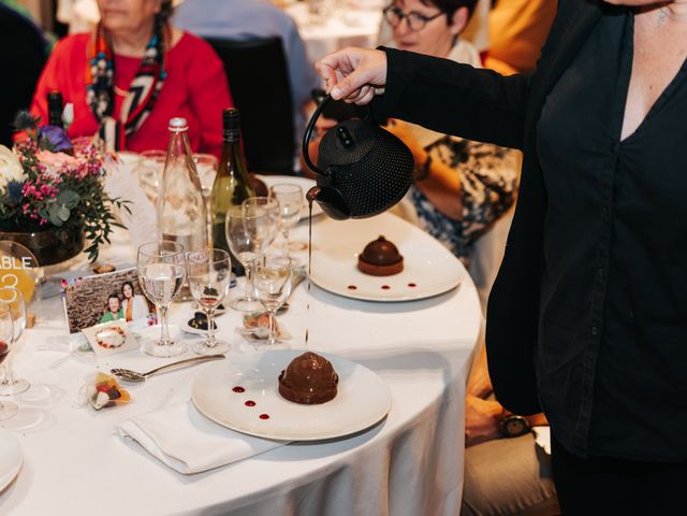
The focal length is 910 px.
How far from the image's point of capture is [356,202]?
5.12ft

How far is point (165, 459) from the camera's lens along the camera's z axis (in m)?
1.32

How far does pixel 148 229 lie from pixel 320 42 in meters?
2.63

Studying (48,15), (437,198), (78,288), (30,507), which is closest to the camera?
(30,507)

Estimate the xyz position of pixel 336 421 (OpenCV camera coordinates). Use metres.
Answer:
(-0.01, 0.25, 1.41)

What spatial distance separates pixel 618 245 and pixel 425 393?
1.40ft

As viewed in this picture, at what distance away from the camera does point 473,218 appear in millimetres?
2848

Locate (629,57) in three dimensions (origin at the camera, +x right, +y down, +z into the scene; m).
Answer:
(0.42, -0.29, 1.34)

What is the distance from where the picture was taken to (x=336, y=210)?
1571 millimetres

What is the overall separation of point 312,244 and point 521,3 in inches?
62.2

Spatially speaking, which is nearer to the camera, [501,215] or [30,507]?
[30,507]

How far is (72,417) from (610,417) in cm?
84

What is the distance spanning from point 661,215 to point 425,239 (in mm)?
1017

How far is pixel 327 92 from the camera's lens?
1613mm

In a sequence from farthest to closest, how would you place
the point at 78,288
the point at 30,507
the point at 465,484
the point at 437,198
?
the point at 437,198 → the point at 465,484 → the point at 78,288 → the point at 30,507

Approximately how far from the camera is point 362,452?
1397 mm

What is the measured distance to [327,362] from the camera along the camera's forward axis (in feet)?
4.85

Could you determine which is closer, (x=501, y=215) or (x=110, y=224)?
(x=110, y=224)

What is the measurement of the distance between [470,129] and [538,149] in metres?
0.30

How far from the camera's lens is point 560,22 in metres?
1.45

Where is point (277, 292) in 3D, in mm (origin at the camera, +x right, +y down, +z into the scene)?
(-121, 64, 1673)

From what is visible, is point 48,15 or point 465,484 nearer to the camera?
point 465,484

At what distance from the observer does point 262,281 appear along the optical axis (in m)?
1.66
